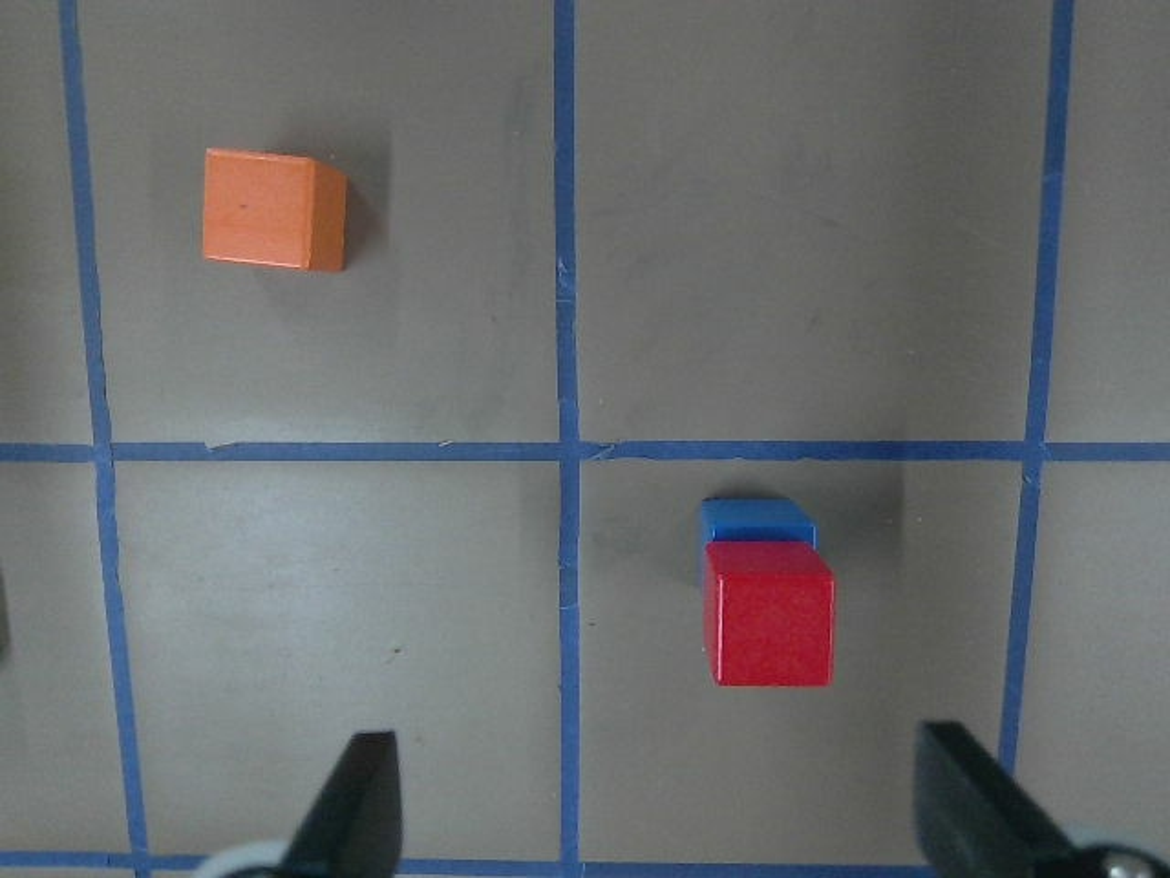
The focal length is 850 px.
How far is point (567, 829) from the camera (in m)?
0.47
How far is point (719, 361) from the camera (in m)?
0.43
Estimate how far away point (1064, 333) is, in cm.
42.4
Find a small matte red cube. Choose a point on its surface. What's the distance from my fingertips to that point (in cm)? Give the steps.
Where the fingertips would meet: at (651, 745), depth ≈ 16.0 cm
Small matte red cube: at (765, 589), depth ≈ 35.1 cm
Ahead = object depth - fingertip depth = 35.1 - 16.0 = 19.1 cm
Right of the fingertips ≈ 6.1 cm
Down from the fingertips ≈ 0.5 cm
Total distance = √(ahead² + right² + down²) = √(19.1² + 6.1² + 0.5²) = 20.1 cm
